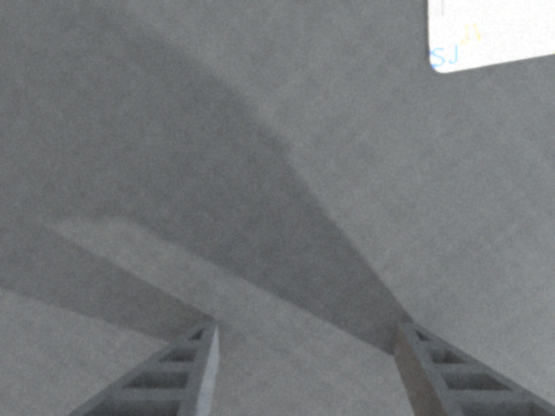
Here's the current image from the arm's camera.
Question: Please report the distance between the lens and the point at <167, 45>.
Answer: 9.4 centimetres.

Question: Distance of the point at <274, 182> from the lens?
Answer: 10.6 centimetres.

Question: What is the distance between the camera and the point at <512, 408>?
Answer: 9.1 centimetres.

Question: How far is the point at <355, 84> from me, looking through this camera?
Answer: 9.7 centimetres.

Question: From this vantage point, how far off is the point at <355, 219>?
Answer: 10.9 centimetres.

